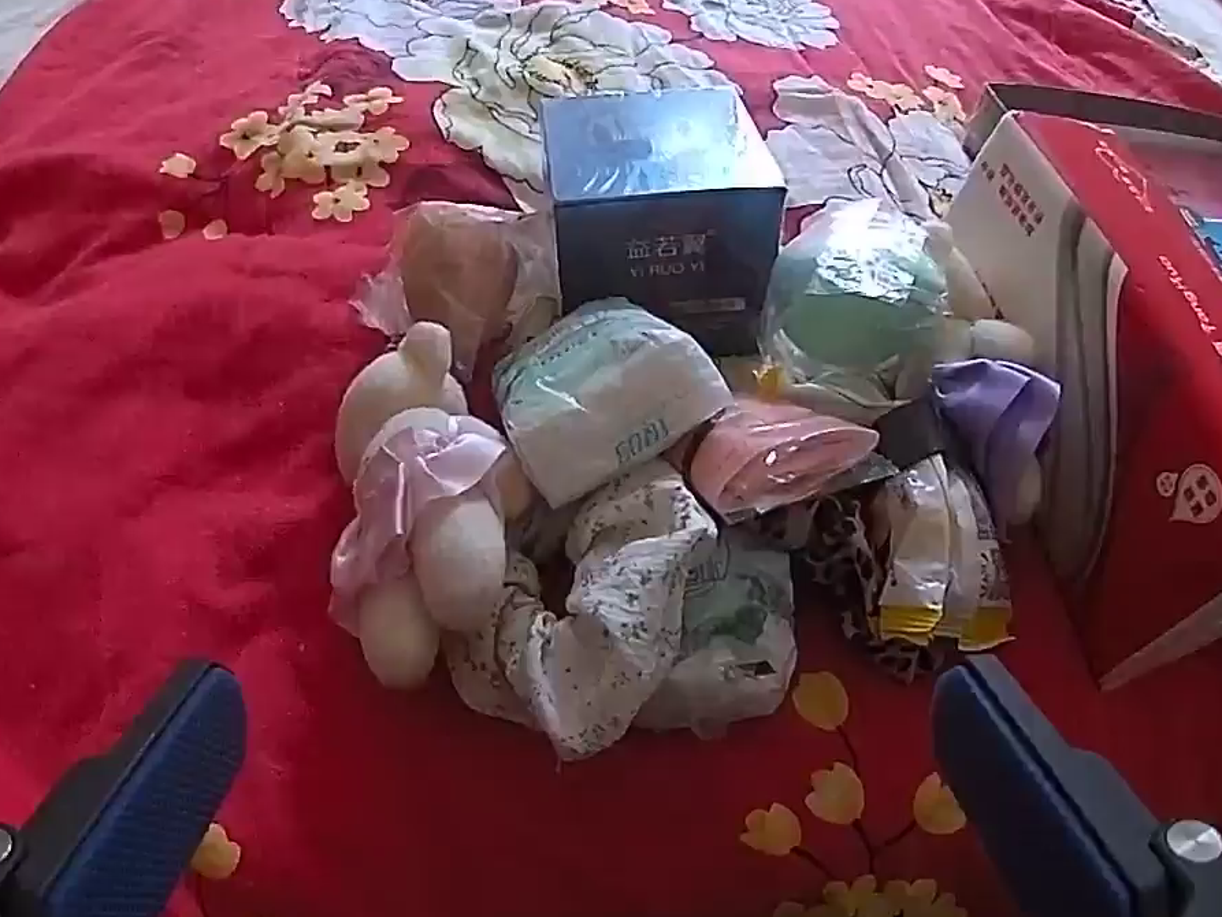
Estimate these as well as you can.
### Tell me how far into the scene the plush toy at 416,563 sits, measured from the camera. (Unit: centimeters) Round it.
I'd say 19 cm.

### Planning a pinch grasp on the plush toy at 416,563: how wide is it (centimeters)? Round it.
Around 4 cm, I'd say.

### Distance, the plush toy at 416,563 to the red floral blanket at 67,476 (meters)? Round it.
Roughly 0.14 m.

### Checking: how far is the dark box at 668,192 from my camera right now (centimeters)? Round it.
25 cm or so.

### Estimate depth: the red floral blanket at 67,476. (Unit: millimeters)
Looks like 238 mm.

